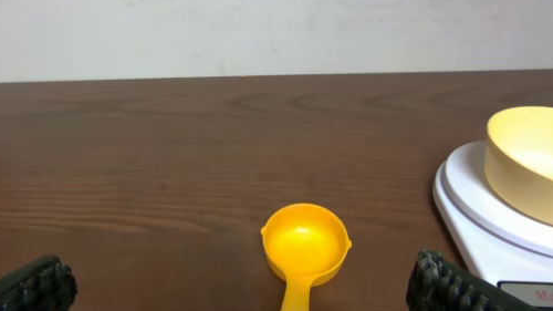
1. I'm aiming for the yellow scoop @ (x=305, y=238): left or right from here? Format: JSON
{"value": "right"}
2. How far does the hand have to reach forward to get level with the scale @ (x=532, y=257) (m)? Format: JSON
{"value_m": 0.124}
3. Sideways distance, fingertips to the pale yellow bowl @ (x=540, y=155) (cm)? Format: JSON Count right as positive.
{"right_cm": 26.1}
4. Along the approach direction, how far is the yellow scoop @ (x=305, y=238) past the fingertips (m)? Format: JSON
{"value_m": 0.160}
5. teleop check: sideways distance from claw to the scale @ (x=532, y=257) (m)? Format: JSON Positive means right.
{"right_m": 0.205}
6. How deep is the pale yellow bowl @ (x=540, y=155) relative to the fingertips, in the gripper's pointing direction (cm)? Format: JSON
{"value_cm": 21.1}
